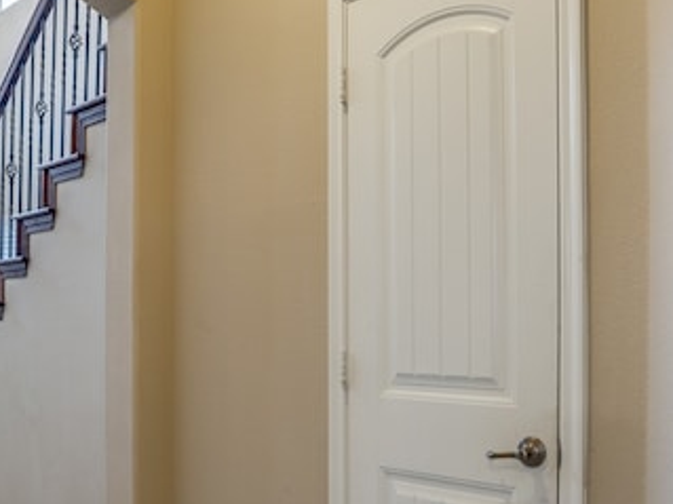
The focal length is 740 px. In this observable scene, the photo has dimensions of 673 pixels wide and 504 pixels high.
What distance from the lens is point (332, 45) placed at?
2.16 m

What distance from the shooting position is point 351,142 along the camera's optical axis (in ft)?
6.84

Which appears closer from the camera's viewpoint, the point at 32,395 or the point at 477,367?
the point at 477,367

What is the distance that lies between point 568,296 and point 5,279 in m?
2.91

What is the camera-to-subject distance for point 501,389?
1732 millimetres

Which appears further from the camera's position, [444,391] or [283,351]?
[283,351]

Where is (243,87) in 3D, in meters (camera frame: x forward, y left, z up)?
(2.43, 0.30, 0.53)

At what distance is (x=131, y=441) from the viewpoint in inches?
98.9

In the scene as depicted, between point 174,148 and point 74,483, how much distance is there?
59.8 inches

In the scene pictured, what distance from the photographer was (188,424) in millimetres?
2535

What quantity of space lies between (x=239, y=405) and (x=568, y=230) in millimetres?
1226

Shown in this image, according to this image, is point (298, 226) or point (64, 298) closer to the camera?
point (298, 226)

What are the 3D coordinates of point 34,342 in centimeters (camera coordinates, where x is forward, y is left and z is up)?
(340, 141, -43)

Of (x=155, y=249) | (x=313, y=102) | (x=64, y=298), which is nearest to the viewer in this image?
(x=313, y=102)

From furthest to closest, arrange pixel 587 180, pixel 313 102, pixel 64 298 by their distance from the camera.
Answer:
pixel 64 298 > pixel 313 102 > pixel 587 180

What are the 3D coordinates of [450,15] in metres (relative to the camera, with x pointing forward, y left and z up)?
(1.90, -0.28, 0.59)

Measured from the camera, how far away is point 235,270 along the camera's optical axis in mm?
2401

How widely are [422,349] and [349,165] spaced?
0.56 meters

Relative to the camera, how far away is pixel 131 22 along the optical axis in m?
2.64

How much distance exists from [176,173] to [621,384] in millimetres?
1703

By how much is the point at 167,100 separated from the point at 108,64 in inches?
10.8

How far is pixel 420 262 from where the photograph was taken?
6.25ft

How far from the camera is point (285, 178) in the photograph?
89.4 inches
